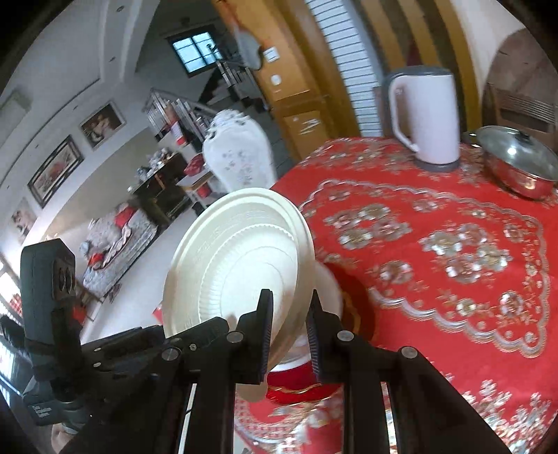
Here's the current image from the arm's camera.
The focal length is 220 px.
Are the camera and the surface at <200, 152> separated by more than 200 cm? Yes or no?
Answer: yes
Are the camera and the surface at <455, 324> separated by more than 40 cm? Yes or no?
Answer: no
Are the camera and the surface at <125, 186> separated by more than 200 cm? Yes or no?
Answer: yes
